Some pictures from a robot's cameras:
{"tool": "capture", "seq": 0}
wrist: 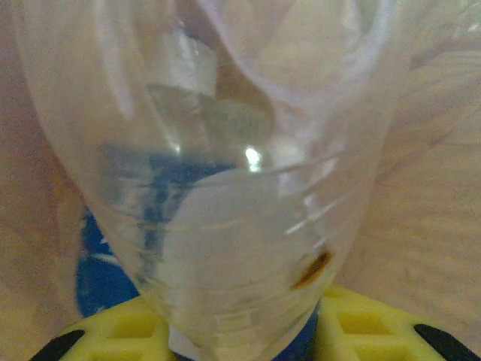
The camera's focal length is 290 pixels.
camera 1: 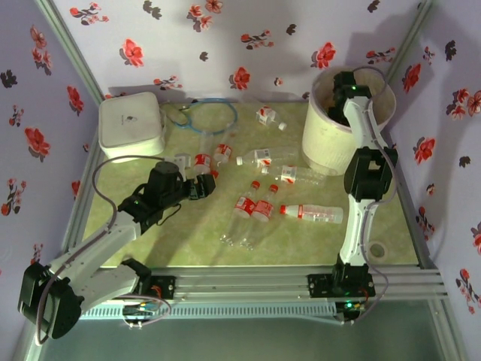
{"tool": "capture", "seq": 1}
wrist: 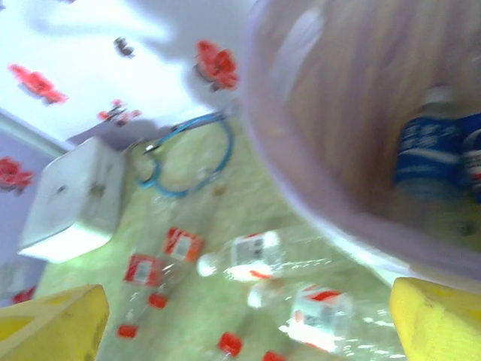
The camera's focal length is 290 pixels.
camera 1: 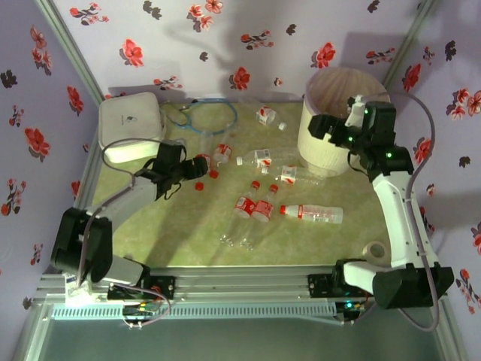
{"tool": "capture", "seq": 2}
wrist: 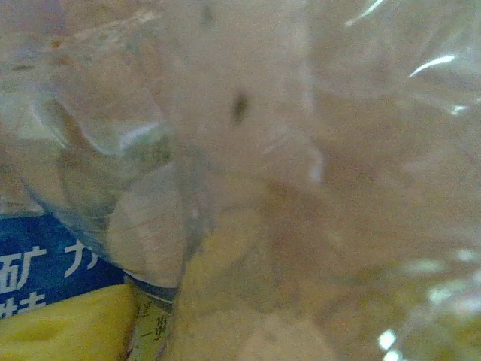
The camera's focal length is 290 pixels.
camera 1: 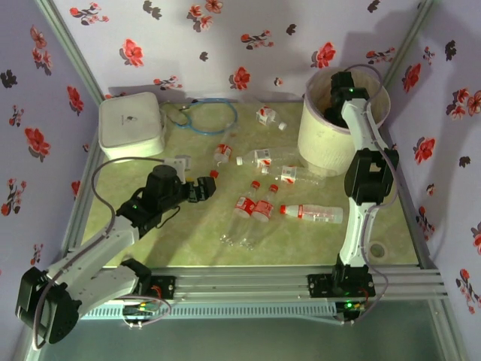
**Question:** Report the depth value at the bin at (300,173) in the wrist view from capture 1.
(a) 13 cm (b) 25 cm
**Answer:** (a)

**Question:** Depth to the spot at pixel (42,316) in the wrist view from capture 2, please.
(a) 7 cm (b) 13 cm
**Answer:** (a)

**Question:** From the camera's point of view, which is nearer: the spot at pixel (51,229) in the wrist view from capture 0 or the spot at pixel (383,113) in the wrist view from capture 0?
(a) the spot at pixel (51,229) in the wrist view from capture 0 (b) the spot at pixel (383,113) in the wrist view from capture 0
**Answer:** (a)

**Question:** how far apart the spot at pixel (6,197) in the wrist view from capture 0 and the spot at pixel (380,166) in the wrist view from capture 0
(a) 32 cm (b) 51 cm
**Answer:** (a)

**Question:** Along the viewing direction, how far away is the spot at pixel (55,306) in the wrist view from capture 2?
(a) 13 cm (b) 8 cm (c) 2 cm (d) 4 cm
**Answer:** (b)

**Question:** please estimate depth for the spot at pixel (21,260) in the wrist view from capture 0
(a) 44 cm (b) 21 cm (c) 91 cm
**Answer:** (b)

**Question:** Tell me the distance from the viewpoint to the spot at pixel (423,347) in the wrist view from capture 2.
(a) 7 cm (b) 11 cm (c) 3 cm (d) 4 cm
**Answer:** (a)

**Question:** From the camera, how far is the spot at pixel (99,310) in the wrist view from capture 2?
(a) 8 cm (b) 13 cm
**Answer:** (a)

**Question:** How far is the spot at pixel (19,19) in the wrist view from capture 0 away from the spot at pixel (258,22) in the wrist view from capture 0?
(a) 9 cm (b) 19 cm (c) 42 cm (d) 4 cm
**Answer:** (b)

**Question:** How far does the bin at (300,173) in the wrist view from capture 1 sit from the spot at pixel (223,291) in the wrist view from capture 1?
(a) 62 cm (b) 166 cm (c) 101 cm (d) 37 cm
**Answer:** (d)

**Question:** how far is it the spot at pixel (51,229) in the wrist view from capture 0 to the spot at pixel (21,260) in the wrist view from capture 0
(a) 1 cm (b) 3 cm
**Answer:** (b)

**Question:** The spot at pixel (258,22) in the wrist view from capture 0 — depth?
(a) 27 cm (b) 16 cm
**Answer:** (a)

